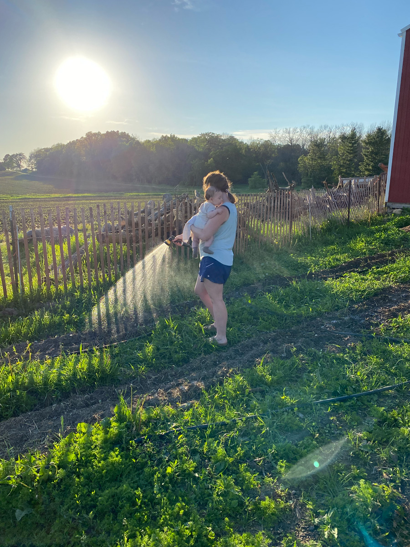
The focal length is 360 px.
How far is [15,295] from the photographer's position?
19.8 ft

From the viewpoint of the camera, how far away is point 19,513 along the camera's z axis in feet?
7.33

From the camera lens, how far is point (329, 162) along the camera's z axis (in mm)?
42844

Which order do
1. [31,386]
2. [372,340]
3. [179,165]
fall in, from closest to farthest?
[31,386] → [372,340] → [179,165]

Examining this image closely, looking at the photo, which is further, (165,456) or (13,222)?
(13,222)

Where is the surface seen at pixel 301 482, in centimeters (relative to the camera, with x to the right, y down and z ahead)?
(65, 141, 241)

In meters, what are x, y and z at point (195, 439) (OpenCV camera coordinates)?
(-0.07, 1.29, 2.78)

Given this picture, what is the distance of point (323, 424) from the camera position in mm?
2953

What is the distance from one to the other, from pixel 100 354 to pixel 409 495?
306cm

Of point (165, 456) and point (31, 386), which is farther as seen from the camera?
point (31, 386)

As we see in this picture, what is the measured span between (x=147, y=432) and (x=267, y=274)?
4.98 metres

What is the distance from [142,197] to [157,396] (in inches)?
1293

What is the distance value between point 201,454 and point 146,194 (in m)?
37.2

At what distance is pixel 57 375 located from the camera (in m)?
3.65

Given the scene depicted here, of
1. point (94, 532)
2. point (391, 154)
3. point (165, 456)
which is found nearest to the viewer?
point (94, 532)

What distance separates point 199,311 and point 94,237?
2955 millimetres

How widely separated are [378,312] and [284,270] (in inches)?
105

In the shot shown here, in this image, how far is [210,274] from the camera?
3.98 metres

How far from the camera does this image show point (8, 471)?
8.07ft

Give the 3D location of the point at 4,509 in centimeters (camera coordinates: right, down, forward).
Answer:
(-128, 150, 227)

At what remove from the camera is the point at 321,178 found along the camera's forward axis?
42625 mm

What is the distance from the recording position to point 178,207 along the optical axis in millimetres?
8141

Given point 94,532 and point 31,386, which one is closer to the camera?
point 94,532
